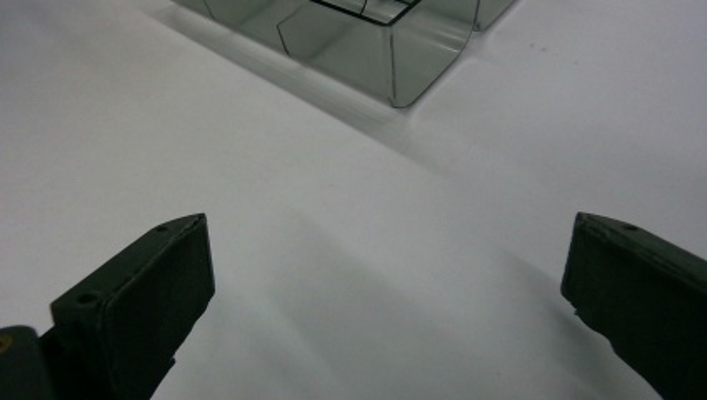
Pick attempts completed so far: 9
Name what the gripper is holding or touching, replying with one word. Nothing
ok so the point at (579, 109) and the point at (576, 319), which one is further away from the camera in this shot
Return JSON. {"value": "point at (579, 109)"}
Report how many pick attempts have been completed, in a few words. 9 pick attempts completed
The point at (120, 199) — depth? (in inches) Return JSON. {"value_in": 5.7}
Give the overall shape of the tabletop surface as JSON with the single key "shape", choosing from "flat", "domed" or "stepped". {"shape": "flat"}
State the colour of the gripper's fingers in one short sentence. The gripper's fingers are black.
